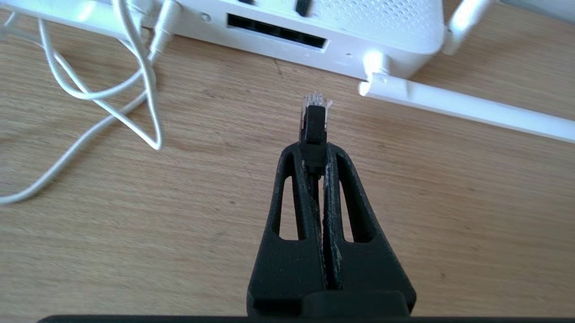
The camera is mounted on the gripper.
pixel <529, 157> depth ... 0.202m
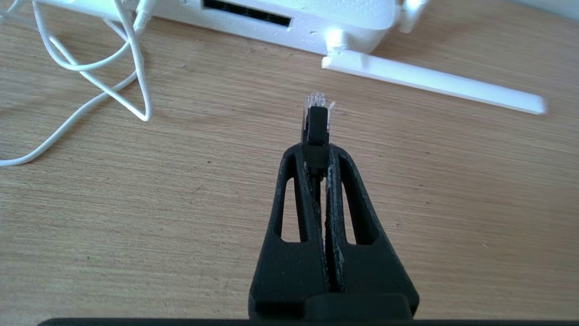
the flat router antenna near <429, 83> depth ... 0.197m
